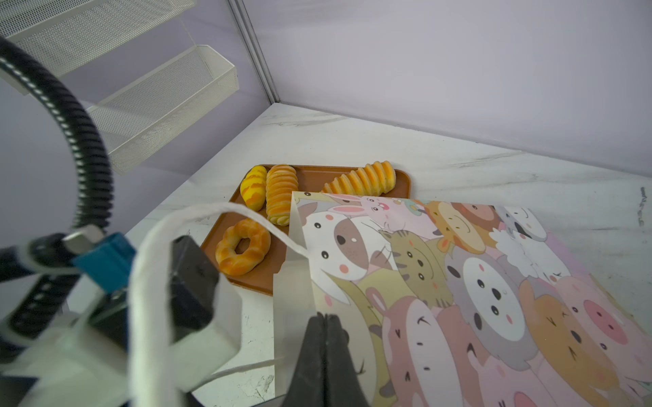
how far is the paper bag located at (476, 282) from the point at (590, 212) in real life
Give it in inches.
11.7 inches
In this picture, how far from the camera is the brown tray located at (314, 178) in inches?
19.9 inches
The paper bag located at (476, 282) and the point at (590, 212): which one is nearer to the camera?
The paper bag located at (476, 282)
